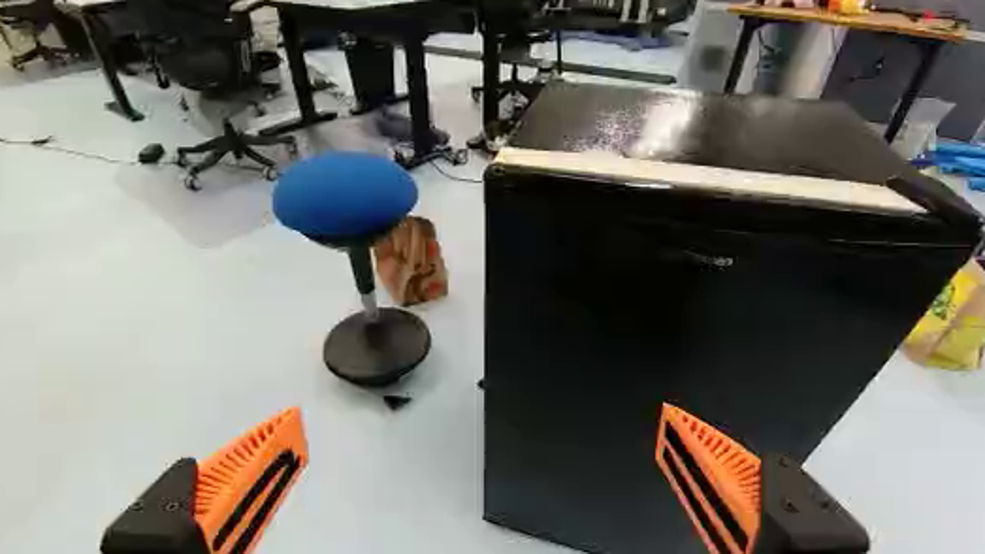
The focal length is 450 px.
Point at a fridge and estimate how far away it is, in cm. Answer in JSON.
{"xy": [665, 351], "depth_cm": 55.2}
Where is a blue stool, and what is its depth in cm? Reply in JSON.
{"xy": [347, 200], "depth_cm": 89.4}
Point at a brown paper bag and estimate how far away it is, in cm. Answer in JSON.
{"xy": [411, 259], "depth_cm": 143.1}
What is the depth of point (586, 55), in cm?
444.7
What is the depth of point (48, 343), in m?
1.46
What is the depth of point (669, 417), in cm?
17.1
